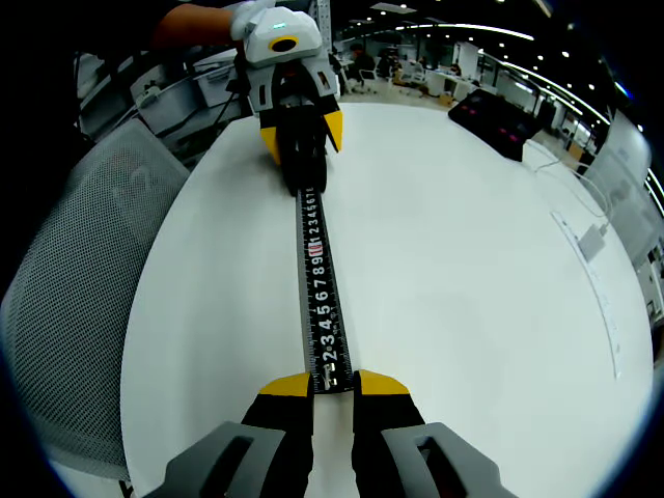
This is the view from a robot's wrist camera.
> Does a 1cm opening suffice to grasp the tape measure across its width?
No
